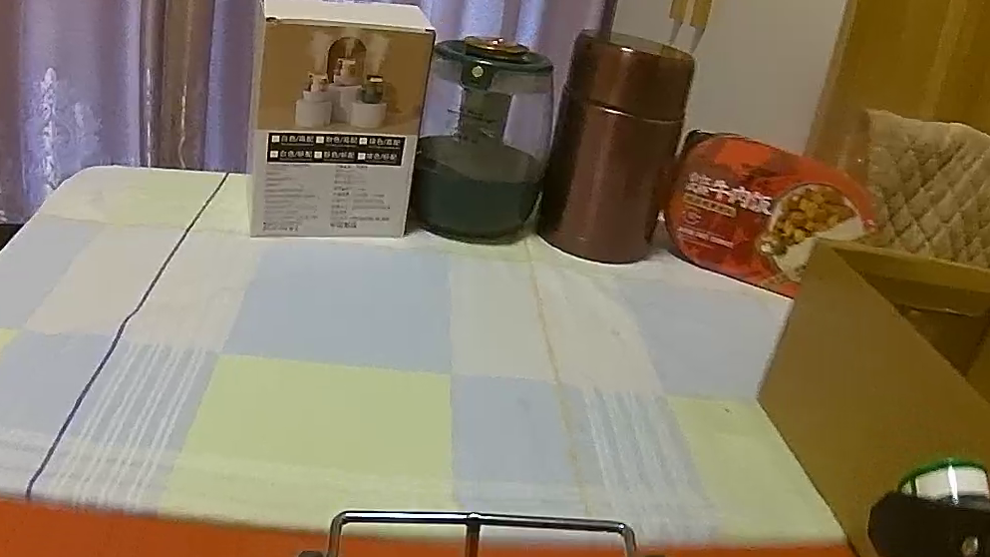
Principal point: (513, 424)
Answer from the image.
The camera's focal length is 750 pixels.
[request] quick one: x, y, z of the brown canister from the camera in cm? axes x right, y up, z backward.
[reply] 11.4, 23.8, -57.9
